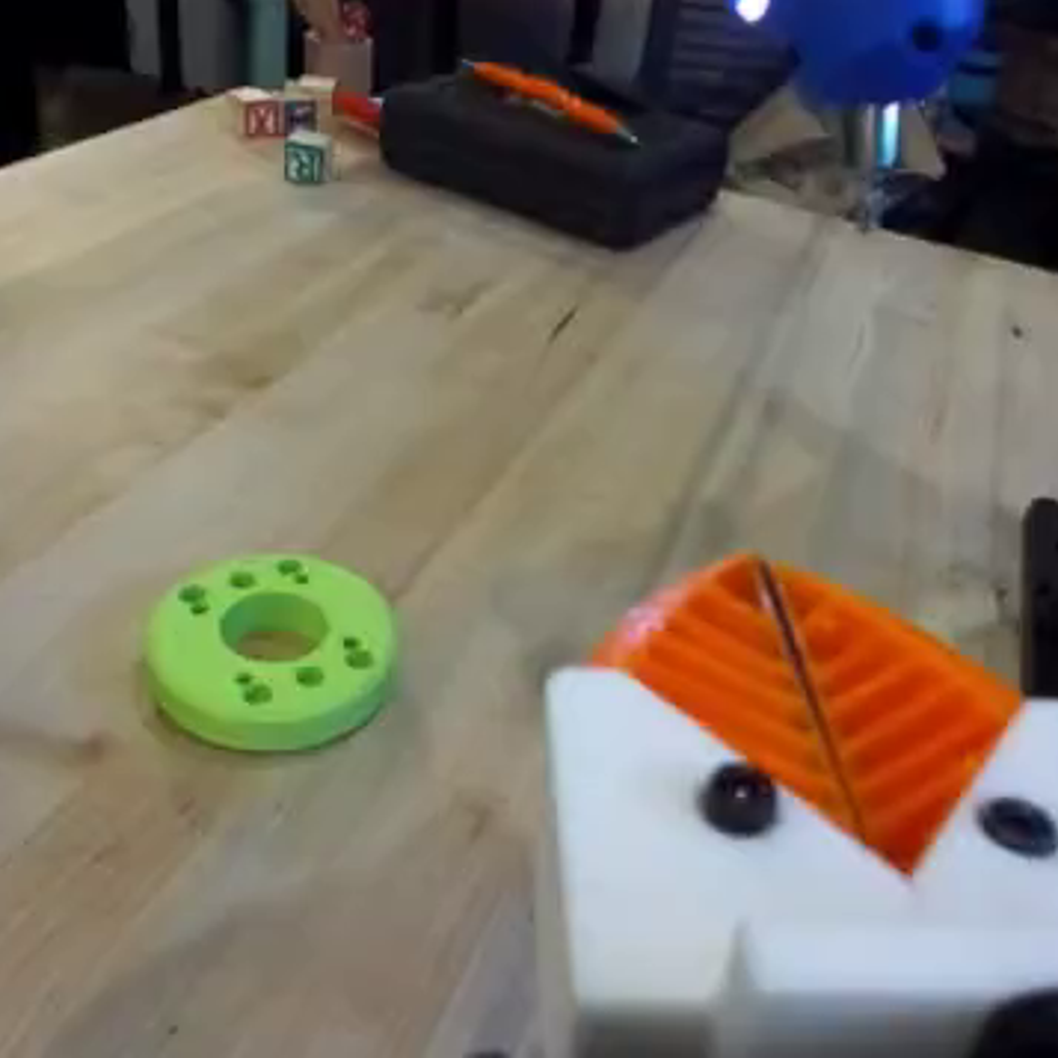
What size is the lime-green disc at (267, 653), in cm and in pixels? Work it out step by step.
Real span ≈ 8.4 cm
Edges: (146, 653), (392, 653)
Span in pixels = 392 - 146 = 246 px
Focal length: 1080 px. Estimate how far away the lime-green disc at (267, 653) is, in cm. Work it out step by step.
Depth = focal length * real span / span in pixels = 1080 * 8.4 / 246 = 36.9 cm
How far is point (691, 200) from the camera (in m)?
0.85
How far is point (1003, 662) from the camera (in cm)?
45.5
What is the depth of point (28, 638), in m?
0.40
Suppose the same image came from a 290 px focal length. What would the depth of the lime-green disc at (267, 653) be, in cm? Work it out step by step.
Depth = focal length * real span / span in pixels = 290 * 8.4 / 246 = 9.9 cm
